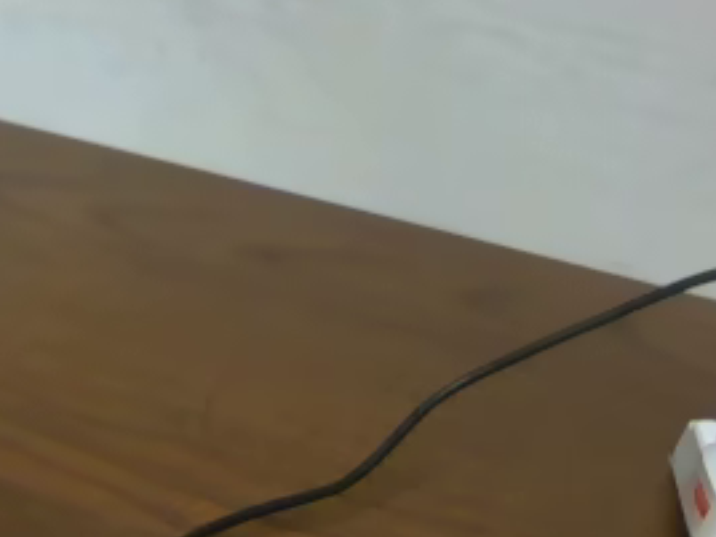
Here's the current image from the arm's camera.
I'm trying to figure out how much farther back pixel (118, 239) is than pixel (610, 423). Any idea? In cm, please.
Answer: 7.2
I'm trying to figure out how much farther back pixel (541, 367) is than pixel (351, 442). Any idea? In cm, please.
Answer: 9.3
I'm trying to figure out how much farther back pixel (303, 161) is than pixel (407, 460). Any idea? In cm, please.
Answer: 23.4
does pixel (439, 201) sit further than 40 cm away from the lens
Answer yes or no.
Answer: yes
